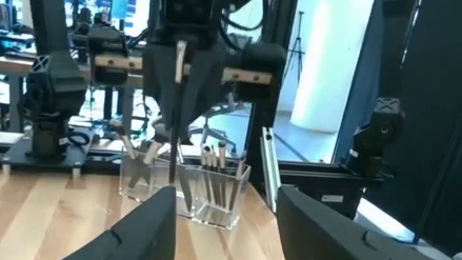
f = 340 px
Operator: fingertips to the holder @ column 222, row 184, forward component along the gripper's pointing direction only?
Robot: 33.3 centimetres
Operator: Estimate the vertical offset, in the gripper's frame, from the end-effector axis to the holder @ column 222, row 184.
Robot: down: 16.0 centimetres
